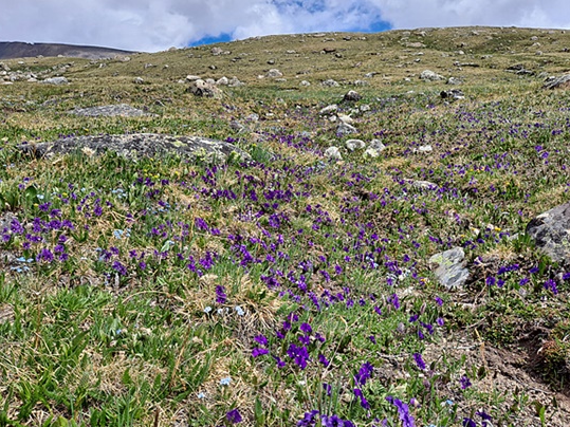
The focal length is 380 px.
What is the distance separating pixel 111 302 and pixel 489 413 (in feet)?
12.8

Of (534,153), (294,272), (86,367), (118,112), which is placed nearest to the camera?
(86,367)

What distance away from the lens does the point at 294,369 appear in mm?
3584

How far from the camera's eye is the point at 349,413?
3070mm

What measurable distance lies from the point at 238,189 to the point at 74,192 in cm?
307

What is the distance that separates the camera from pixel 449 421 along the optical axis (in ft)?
10.9

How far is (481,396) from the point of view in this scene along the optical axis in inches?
148

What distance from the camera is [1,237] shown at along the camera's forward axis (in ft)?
15.0

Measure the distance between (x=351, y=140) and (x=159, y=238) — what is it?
12839 millimetres

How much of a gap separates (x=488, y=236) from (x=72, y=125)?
15.0 metres

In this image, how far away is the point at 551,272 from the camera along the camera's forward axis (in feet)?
17.9

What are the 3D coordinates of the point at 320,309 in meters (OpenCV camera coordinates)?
(0.44, 1.16, 4.57)

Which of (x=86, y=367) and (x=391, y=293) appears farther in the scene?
(x=391, y=293)

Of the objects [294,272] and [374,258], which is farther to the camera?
[374,258]

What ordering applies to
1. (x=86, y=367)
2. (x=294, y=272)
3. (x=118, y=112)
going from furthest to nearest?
(x=118, y=112), (x=294, y=272), (x=86, y=367)

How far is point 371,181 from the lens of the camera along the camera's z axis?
10759mm

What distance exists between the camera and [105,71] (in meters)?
73.6

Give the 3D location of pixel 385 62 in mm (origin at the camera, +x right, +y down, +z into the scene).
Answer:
(17348, -25997, 64771)

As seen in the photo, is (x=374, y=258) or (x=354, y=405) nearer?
(x=354, y=405)

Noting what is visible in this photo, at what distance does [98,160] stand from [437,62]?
65.6m

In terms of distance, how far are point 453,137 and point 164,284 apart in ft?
45.7

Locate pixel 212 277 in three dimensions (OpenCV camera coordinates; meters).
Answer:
(-0.86, 0.76, 4.45)

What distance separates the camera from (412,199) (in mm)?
9517
